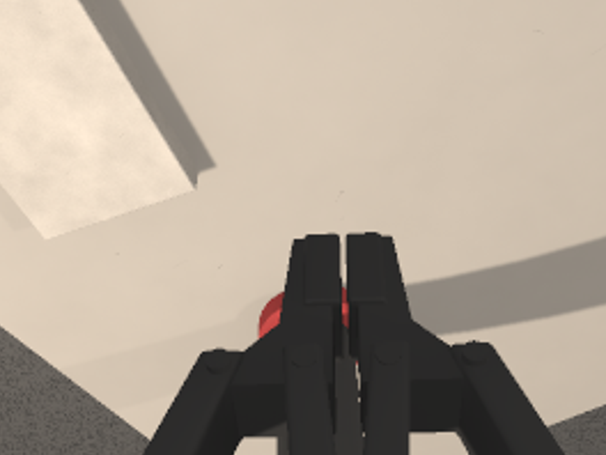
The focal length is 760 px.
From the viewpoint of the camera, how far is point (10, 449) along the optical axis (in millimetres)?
2152

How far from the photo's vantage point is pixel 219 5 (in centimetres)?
43.8

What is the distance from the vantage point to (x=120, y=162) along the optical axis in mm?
483

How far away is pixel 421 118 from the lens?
0.491 m
